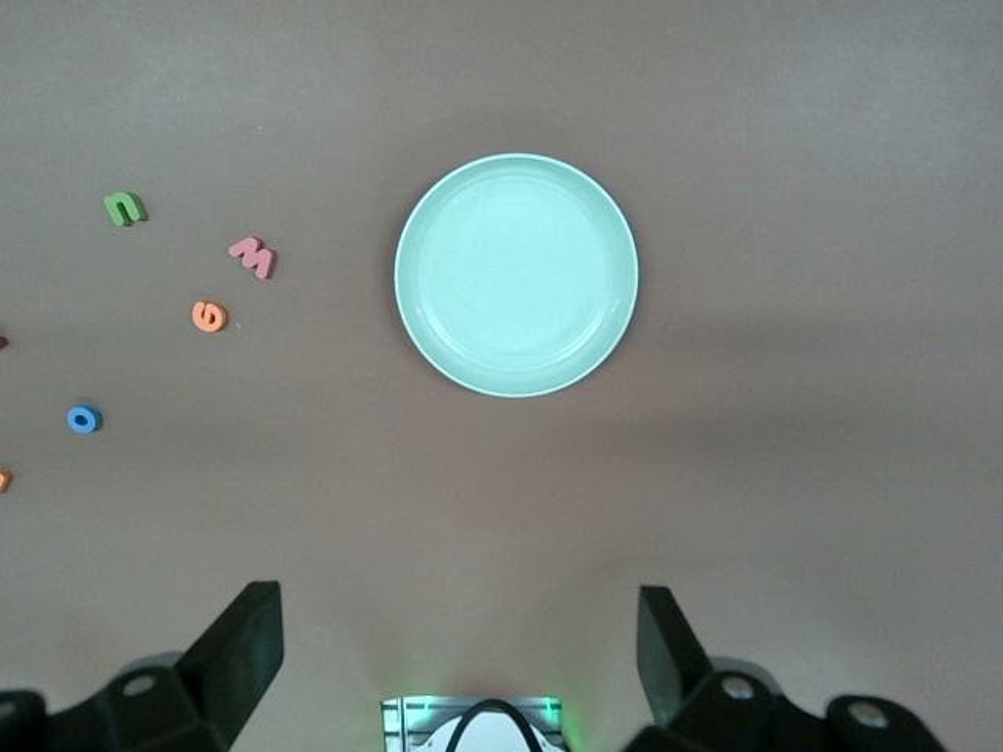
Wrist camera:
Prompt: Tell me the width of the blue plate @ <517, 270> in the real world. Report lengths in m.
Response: The blue plate @ <517, 270>: about 0.197 meters.

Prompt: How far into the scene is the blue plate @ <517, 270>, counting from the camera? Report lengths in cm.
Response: 51.2 centimeters, roughly.

